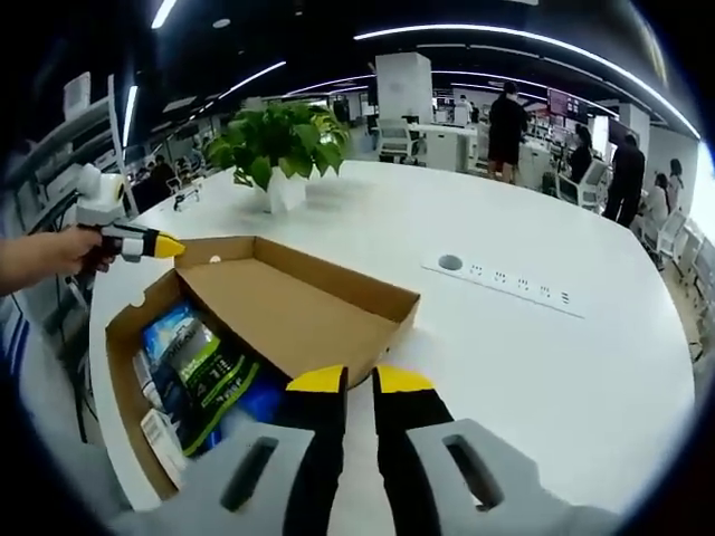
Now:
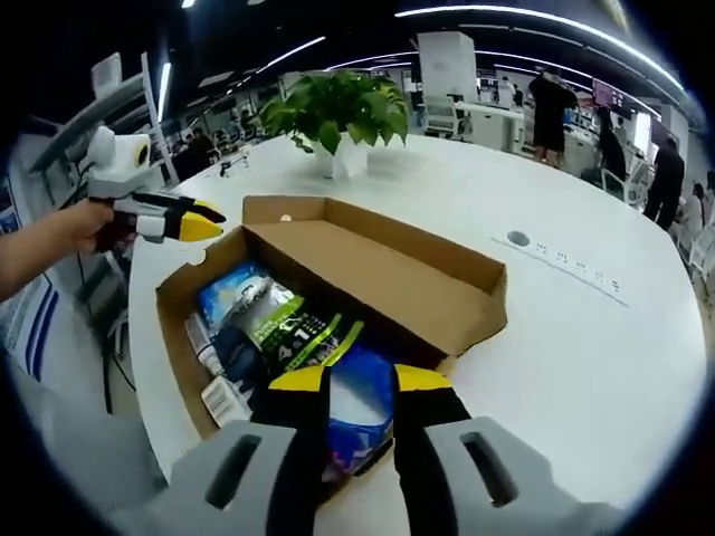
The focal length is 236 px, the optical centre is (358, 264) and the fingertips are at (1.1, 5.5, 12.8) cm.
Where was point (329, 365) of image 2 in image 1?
[231, 402]
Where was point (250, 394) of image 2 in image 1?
[179, 424]
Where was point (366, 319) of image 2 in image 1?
[261, 362]
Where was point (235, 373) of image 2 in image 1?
[168, 406]
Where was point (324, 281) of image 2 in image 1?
[227, 327]
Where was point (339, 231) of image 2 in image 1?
[266, 270]
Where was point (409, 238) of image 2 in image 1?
[327, 275]
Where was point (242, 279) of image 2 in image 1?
[178, 320]
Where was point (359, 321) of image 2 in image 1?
[256, 363]
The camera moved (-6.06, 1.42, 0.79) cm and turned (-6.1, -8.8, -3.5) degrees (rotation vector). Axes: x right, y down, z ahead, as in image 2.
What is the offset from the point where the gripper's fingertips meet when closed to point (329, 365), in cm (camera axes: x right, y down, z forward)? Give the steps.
Same point in image 1: (231, 402)
Lens distortion: too large to triangulate
Depth by eye ≈ 15.9 cm
Right of the camera ≈ -2.1 cm
Down from the camera ≈ 7.3 cm
From the fingertips = (right, down, depth) - fingertips = (-2.1, 7.3, 15.9) - (1.1, 5.5, 12.8) = (-3.2, 1.8, 3.1) cm
Between the fingers? no
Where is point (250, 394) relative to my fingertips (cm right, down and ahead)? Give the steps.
Same point in image 1: (179, 424)
Lens distortion: too large to triangulate
Depth by eye ≈ 15.7 cm
Right of the camera ≈ -8.8 cm
Down from the camera ≈ 10.7 cm
From the fingertips = (right, down, depth) - fingertips = (-8.8, 10.7, 15.7) - (1.1, 5.5, 12.8) = (-9.9, 5.2, 2.9) cm
Between the fingers? no
